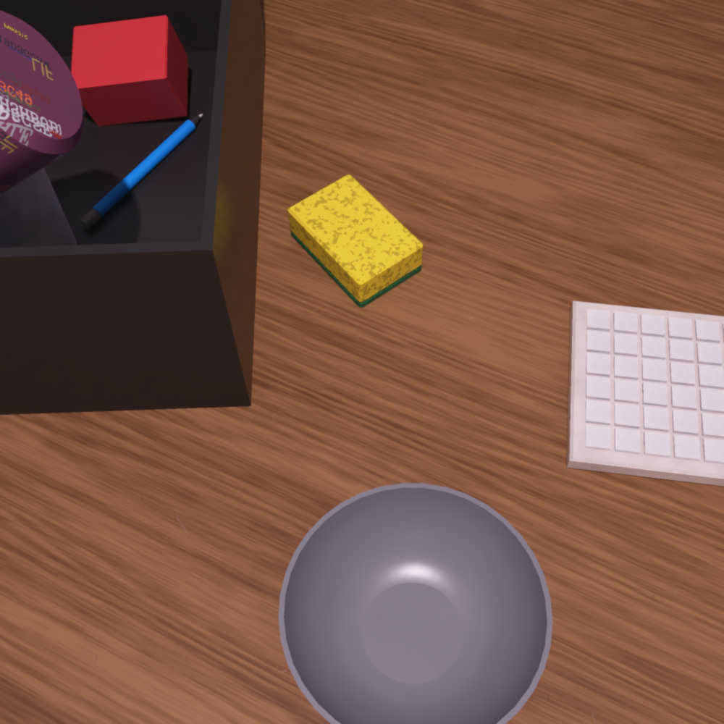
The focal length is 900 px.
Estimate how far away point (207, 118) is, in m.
0.78
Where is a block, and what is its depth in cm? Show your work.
Position in the image: (130, 70)
Opposite edges: (124, 20), (136, 121)
Apparent size = √((136 - 124)² + (121 - 20)²) = 102 px
True size ≈ 8.0 cm
Depth = focal length · true size / apparent size = 900 · 8.0 / 102 = 70.6 cm
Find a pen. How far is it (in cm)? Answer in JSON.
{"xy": [139, 173], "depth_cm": 73.0}
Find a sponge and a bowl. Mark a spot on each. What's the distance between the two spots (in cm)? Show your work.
Sponge: pixel (355, 240), depth ≈ 66.3 cm
Bowl: pixel (415, 611), depth ≈ 54.2 cm
Difference in the image plane ≈ 24.3 cm
Depth difference = 66.3 - 54.2 = 12.1 cm
Total distance = √(difference in the image plane² + depth difference²) = √(24.3² + 12.1²) = 27.1 cm
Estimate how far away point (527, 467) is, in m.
0.60
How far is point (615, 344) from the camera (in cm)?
62.7
